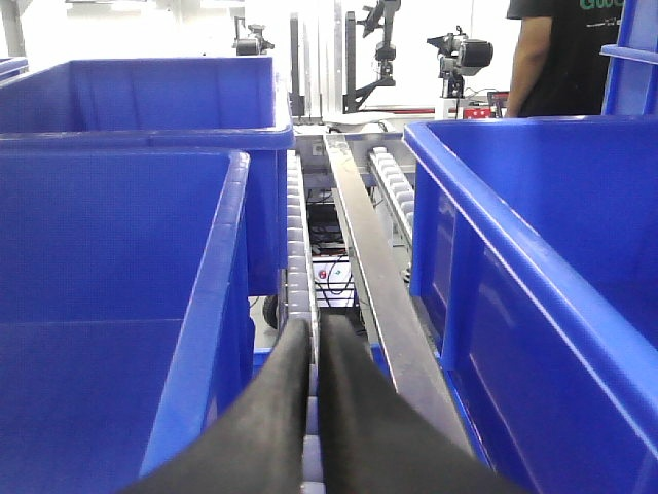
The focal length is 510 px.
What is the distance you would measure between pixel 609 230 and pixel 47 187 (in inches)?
19.77

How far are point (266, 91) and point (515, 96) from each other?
96.8 centimetres

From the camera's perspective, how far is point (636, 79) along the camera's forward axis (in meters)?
0.87

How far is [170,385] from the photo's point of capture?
16.8cm

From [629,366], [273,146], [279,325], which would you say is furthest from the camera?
[279,325]

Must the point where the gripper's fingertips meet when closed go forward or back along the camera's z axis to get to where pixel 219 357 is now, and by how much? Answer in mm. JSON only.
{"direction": "forward", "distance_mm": 77}

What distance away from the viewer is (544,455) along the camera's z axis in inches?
9.86

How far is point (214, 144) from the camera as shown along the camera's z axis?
0.42 m

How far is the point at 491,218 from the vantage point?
0.860 ft

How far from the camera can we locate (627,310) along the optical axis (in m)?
0.48

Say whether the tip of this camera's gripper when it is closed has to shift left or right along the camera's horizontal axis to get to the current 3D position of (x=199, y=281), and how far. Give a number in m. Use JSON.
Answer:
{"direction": "left", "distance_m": 0.054}

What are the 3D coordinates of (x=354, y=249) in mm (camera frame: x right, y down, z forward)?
(39, 27, 571)

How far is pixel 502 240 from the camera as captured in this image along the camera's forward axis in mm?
246

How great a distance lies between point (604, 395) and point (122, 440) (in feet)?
0.94

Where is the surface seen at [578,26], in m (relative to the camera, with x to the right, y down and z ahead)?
(0.685, -0.528, 1.360)

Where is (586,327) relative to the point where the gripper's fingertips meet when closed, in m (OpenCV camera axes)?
(0.094, 0.006, 0.061)

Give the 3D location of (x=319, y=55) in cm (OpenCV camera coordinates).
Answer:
(0.0, -73.0, 218.6)

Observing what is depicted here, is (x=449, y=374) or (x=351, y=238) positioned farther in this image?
(x=351, y=238)

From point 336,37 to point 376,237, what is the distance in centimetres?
178.5

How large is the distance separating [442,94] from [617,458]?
177.1cm

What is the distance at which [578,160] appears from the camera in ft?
1.52

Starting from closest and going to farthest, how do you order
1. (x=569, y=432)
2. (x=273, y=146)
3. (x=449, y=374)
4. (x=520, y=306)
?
1. (x=569, y=432)
2. (x=520, y=306)
3. (x=449, y=374)
4. (x=273, y=146)

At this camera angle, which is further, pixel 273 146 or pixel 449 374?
pixel 273 146

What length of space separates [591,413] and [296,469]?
188 mm

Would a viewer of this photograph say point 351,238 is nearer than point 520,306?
No

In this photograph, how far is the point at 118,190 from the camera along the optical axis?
1.329 feet

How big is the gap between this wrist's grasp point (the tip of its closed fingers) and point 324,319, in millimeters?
11
